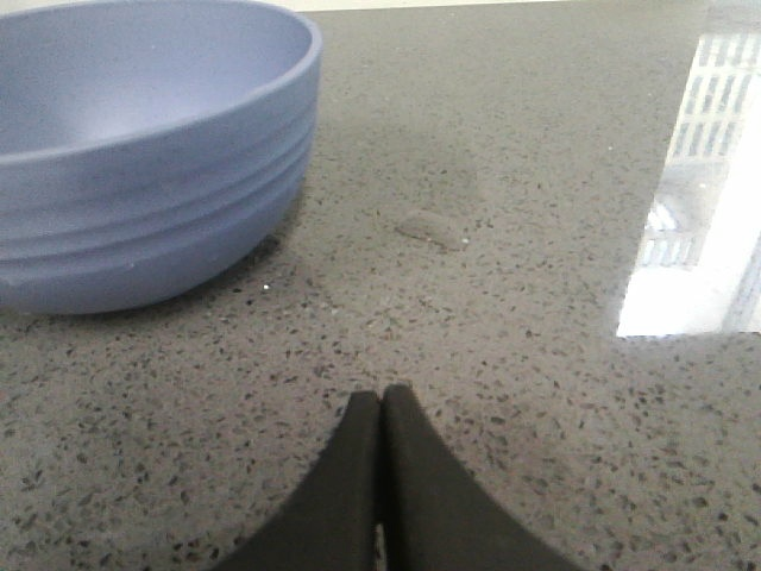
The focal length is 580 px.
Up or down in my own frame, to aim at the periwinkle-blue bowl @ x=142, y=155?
Up.
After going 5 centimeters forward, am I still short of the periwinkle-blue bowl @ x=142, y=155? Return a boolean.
False
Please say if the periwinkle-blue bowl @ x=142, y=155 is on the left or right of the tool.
Left.
